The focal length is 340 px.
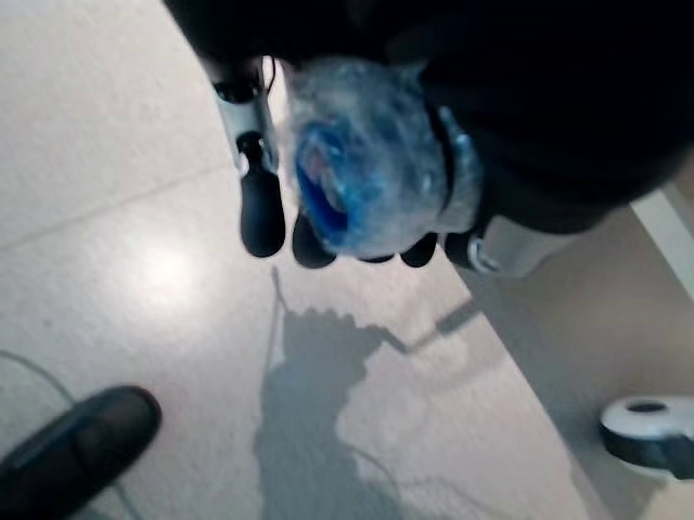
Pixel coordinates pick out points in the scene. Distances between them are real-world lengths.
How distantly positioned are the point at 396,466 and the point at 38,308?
393 mm

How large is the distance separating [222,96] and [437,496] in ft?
1.41

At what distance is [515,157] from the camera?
0.209 feet

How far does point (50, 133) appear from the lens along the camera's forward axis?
1.202 feet

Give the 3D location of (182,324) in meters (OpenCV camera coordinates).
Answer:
(-0.177, 0.046, 0.350)

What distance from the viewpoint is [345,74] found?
7.6cm

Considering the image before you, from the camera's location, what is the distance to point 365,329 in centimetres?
40.4

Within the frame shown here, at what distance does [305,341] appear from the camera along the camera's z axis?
380 millimetres

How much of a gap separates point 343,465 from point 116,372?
0.800ft

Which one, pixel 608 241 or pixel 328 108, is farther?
pixel 608 241

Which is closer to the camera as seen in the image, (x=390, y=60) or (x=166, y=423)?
(x=390, y=60)

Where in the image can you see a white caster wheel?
[652,432]

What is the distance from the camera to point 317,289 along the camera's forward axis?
1.311 ft

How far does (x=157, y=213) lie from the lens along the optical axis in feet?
1.23

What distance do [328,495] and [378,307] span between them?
0.21 metres

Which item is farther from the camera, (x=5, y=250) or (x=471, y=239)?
(x=5, y=250)

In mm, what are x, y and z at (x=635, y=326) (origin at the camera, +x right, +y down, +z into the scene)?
(431, 71, 515)

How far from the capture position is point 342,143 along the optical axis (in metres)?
0.08
